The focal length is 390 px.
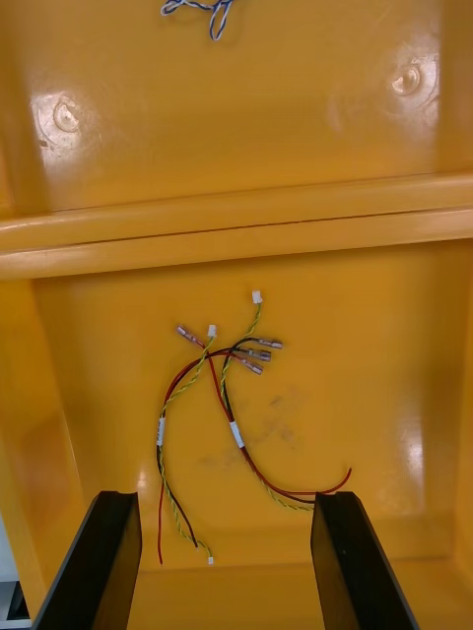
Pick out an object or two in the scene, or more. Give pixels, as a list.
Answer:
- spare cable (237, 434)

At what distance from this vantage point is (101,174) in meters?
0.250

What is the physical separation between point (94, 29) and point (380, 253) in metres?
0.224

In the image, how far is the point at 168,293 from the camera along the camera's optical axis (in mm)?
268

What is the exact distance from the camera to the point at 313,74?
231 mm

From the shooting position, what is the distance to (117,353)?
28.1 cm

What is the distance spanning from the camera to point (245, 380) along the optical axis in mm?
284

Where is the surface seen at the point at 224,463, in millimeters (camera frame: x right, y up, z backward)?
(-3, -116, -302)

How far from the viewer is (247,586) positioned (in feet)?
1.032

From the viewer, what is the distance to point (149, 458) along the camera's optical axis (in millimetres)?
303

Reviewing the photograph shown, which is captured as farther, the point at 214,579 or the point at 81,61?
the point at 214,579

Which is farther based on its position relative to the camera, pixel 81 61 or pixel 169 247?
pixel 81 61

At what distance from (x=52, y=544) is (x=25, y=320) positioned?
160 mm

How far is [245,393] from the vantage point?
286mm

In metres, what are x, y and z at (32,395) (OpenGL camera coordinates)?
(-0.133, -0.055, -0.263)

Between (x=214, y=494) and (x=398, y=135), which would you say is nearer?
(x=398, y=135)

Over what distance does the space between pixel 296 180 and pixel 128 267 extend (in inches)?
4.81

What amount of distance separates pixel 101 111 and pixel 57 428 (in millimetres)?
225
